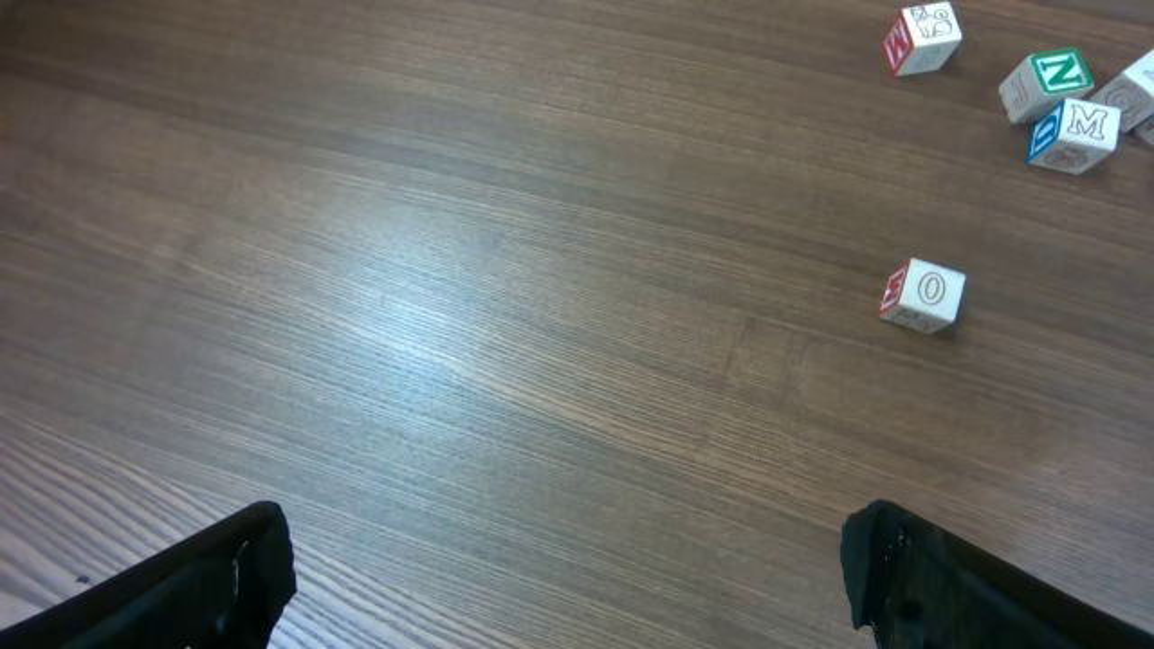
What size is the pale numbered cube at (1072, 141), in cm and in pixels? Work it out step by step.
Physical size ≈ 4.2 cm
Edge pixels: (1066, 172), (1082, 102)
Size in the image = √((1082 - 1066)² + (172 - 102)²) = 72 px
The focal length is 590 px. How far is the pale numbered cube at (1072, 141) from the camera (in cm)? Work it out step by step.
Distance from the camera = focal length × physical size / size in the image = 590 × 4.2 / 72 = 34.4 cm
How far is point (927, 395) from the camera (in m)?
0.345
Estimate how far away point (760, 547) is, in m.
0.327
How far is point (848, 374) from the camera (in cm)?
35.1
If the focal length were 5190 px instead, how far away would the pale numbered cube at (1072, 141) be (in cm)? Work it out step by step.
Distance from the camera = focal length × physical size / size in the image = 5190 × 4.2 / 72 = 302.8 cm
